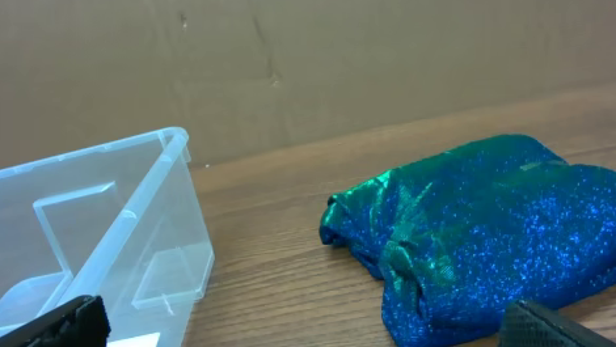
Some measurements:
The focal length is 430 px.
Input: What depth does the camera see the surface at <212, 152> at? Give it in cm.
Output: 67.3 cm
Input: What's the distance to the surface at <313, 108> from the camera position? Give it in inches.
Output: 24.8 in
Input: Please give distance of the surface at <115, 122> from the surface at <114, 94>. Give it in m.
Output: 0.045 m
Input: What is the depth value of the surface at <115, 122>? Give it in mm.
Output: 658 mm
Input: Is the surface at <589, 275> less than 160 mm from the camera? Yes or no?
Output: no
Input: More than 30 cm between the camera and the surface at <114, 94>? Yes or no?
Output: yes
